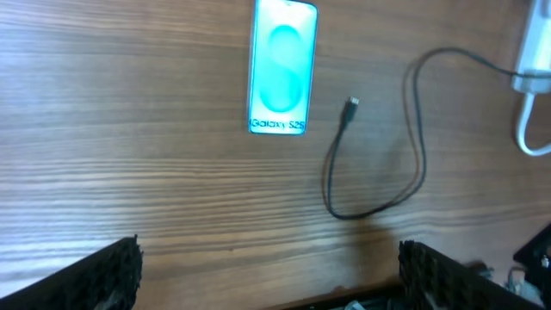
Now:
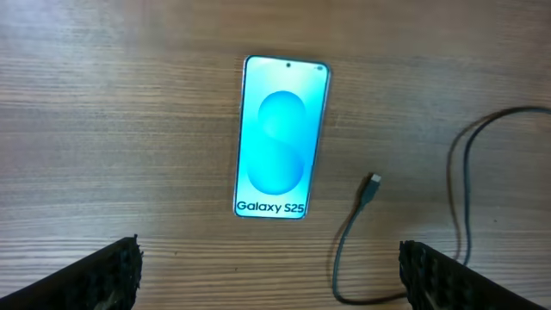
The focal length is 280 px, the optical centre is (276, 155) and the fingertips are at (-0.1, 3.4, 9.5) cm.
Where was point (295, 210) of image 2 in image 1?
[297, 127]
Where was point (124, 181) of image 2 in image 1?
[155, 102]
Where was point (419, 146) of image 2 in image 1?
[381, 77]
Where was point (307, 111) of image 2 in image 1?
[303, 42]
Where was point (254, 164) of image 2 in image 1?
[264, 86]
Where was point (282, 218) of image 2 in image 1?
[287, 134]
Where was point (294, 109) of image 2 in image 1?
[293, 41]
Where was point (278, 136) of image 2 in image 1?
[282, 63]
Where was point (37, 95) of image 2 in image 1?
[83, 20]
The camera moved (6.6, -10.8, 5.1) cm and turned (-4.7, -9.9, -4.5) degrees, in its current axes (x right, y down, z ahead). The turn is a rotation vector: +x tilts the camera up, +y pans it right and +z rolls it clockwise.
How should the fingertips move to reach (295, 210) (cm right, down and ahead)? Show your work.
Same point in image 1: (297, 127)
Lens distortion: small
Without the rotation = (297, 127) rotated by (4.7, 9.9, 4.5) degrees = (350, 106)
Parallax in y = 106 - 210 = -104 px
Pixels from centre = 106 - 155 = -49 px
Depth = (focal length * move down - pixels from centre * move ahead) / parallax = (280 * (-10.8) - (-49) * 5.1) / (-104) = (-3024 - (-249.9)) / (-104) = -2774.1 / (-104) = 26.7 cm
Right of the camera = (x - centre x) * depth / focal length = (295 - 276) * 26.7 / 280 = 1.8 cm
Down from the camera = (y - centre y) * depth / focal length = (210 - 155) * 26.7 / 280 = 5.2 cm
Offset = (right, down, depth) - fingertips = (1.8, 5.2, 26.7) - (-0.1, 3.4, 9.5) = (1.9, 1.8, 17.2) cm
Between the fingers? no
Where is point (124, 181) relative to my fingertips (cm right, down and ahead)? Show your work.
Same point in image 1: (155, 102)
Lens distortion: small
Without the rotation = (155, 102) rotated by (4.7, 9.9, 4.5) degrees = (212, 74)
Parallax in y = 74 - 181 = -107 px
Pixels from centre = 74 - 155 = -81 px
Depth = (focal length * move down - pixels from centre * move ahead) / parallax = (280 * (-10.8) - (-81) * 5.1) / (-107) = (-3024 - (-413.1)) / (-107) = -2610.9 / (-107) = 24.4 cm
Right of the camera = (x - centre x) * depth / focal length = (124 - 276) * 24.4 / 280 = -13.2 cm
Down from the camera = (y - centre y) * depth / focal length = (181 - 155) * 24.4 / 280 = 2.3 cm
Offset = (right, down, depth) - fingertips = (-13.2, 2.3, 24.4) - (-0.1, 3.4, 9.5) = (-13.1, -1.1, 14.9) cm
Between the fingers? no
